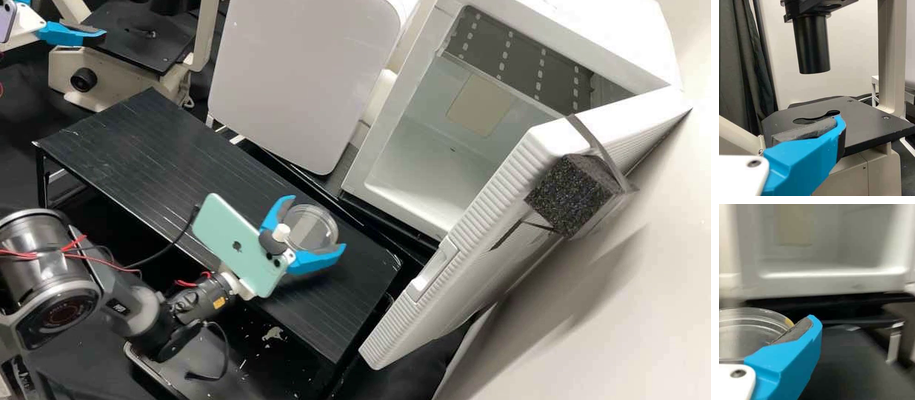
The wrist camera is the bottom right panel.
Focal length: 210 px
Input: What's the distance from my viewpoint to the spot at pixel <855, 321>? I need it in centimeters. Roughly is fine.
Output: 36
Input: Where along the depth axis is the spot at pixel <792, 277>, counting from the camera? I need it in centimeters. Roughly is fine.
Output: 32
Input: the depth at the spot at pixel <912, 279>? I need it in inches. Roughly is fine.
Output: 15
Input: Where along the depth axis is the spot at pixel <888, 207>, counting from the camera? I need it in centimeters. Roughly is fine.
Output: 42
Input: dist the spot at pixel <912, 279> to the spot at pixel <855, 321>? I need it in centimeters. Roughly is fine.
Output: 13
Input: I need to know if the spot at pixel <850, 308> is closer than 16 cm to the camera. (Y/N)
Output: N
